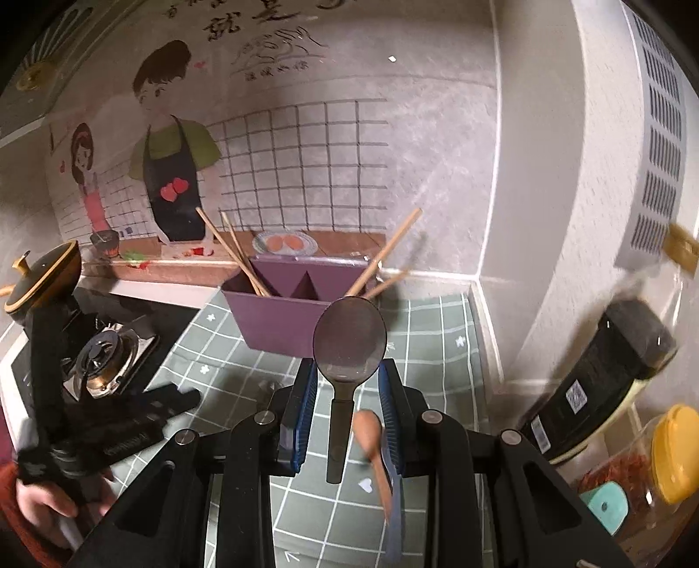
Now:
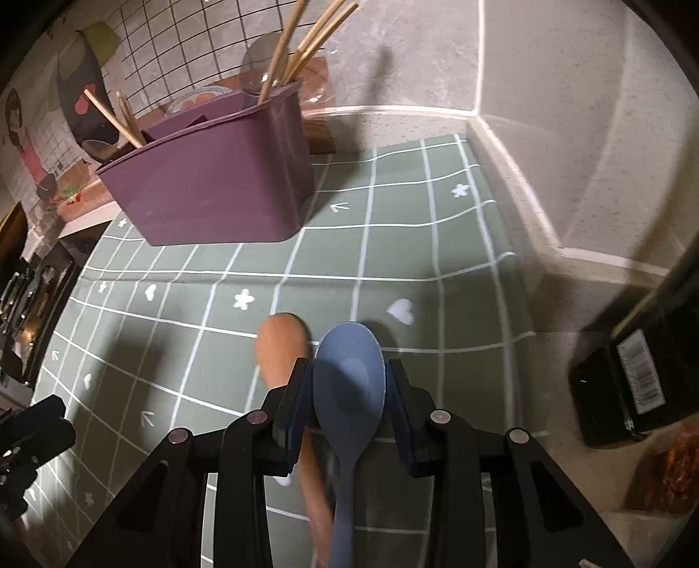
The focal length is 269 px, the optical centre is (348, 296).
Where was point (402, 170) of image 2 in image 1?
[427, 323]
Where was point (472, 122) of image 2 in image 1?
[472, 285]
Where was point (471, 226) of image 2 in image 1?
[463, 365]
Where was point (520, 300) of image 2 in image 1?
[484, 404]
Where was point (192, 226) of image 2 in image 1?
[297, 347]
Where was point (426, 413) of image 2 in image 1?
on the gripper
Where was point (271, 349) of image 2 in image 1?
[362, 427]
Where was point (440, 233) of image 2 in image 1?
[446, 368]
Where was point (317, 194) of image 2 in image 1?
hidden
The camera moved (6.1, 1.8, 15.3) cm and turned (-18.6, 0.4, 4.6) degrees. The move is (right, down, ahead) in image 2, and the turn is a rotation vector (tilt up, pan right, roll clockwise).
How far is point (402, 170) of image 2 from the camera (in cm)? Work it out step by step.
Same point in image 1: (427, 323)
Lens distortion: too large to triangulate
Estimated depth ≈ 22.0 cm
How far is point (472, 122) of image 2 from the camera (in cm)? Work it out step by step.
Same point in image 1: (472, 285)
Lens distortion: too large to triangulate
Estimated depth ≈ 19.8 cm
